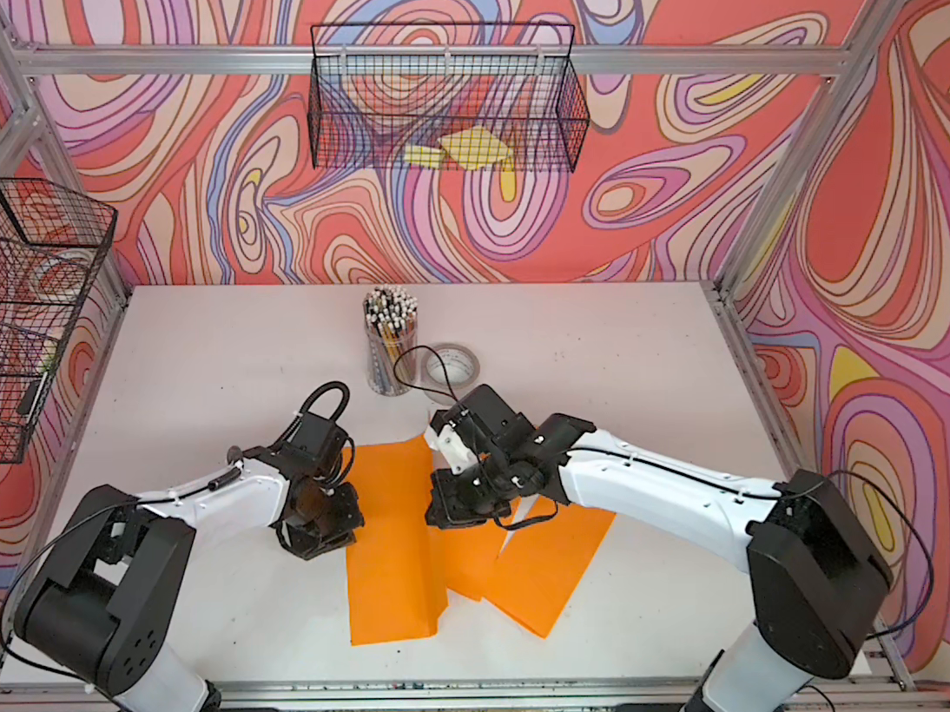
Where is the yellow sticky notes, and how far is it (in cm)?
(477, 148), 93.4 cm
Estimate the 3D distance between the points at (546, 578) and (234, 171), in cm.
81.0
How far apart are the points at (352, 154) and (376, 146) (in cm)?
4.4
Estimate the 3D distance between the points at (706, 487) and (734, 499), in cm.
2.2
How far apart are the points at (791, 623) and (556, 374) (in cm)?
66.7
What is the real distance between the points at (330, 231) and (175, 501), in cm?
73.8
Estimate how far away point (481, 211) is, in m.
1.152
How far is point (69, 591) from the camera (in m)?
0.470
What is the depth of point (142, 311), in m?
1.242
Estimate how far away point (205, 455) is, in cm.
67.2
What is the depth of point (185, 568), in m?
0.484
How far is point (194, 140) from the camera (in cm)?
103.0
